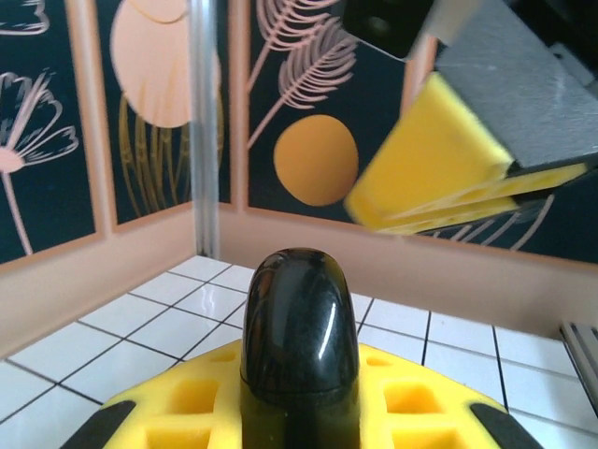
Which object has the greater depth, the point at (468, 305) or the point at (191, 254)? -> the point at (191, 254)
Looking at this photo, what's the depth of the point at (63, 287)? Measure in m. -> 0.569 meters
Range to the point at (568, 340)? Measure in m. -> 0.584 meters
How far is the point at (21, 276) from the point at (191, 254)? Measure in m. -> 0.377 meters
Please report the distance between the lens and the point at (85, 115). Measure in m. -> 0.559 meters
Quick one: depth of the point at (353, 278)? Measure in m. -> 0.764 meters
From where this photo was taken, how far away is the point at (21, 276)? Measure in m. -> 0.509 meters
